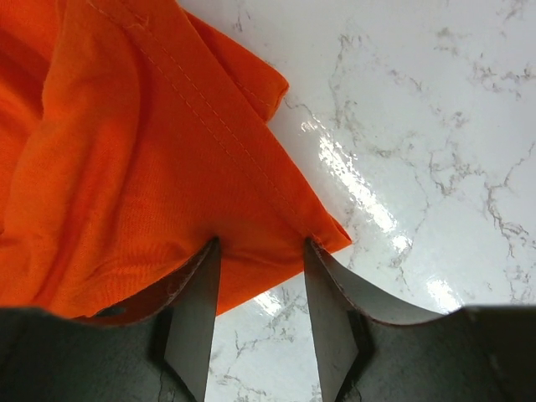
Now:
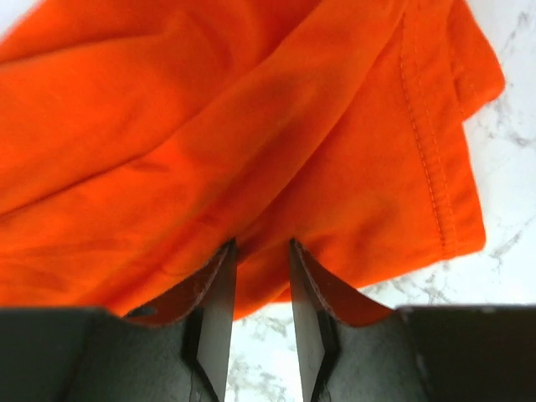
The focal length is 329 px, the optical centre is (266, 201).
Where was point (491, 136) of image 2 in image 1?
[351, 154]
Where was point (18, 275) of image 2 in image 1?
out of view
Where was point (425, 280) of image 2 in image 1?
hidden
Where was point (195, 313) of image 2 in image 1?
on the gripper
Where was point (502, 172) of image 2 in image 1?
[374, 185]
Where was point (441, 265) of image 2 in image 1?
hidden
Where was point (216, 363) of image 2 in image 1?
on the gripper
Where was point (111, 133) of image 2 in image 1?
out of view
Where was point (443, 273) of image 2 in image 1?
hidden
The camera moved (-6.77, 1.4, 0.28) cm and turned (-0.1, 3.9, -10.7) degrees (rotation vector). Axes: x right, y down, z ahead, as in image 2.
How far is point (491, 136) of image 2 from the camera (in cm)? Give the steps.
Match in image 1: (351, 154)
Lens distortion: small
With the camera's turn undone = (351, 154) rotated by (0.1, -3.9, 10.7) degrees = (335, 168)
Shift in x = 335 - 491 = -156 px
Pixels from centre = 335 - 266 = 69 px
Depth = (focal length × move right - pixels from centre × move ahead) / shift = (329 × (-6.77) - 69 × 0.28) / (-156) = (-2227.33 - 19.32) / (-156) = -2246.65 / (-156) = 14.4 cm
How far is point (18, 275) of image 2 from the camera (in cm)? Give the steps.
Match in image 1: out of view, so can't triangulate
Depth ≈ 14.3 cm
